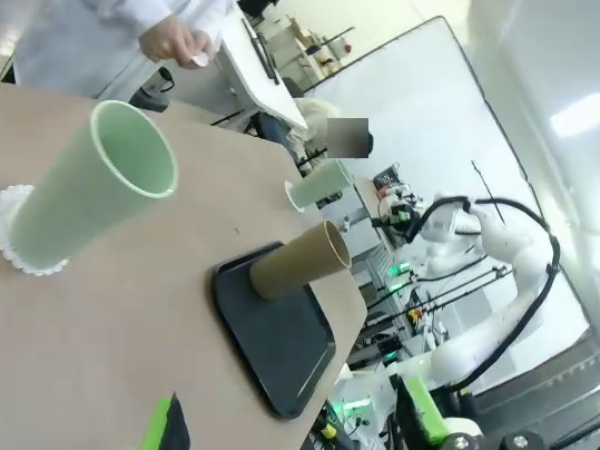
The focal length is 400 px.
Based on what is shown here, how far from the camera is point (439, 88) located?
11.113 ft

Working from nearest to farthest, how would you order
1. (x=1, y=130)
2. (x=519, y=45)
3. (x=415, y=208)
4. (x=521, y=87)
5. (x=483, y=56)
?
(x=1, y=130)
(x=415, y=208)
(x=519, y=45)
(x=521, y=87)
(x=483, y=56)

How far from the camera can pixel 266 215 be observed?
0.872 meters

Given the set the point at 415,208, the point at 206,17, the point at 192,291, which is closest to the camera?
the point at 192,291

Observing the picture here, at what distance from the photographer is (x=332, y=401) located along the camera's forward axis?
102.3 cm

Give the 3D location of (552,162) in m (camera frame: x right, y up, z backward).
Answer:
(2.453, 0.639, -3.365)

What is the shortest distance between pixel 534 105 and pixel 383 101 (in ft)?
4.705

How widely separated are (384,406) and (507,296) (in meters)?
2.658

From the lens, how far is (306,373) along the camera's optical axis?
686 millimetres

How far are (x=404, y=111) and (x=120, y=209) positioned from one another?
3.533 m

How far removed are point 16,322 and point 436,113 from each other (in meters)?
3.656

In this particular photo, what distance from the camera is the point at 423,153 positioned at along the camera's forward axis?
3515 millimetres

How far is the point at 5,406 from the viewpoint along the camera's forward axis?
0.750 ft

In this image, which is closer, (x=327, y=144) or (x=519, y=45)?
(x=327, y=144)

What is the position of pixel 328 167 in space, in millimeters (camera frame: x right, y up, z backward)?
(74, 147, -1025)

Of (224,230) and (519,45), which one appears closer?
(224,230)

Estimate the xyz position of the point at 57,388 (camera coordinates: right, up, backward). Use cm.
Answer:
(-20.9, -13.7, -28.2)

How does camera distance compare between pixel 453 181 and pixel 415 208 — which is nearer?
pixel 415 208

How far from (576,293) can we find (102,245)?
4.040 meters

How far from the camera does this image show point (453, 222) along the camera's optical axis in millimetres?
1234

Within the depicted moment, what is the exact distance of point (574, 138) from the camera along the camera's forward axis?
2.678 meters

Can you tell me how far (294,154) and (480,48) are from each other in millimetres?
2472

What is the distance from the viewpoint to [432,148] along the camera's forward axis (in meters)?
3.494
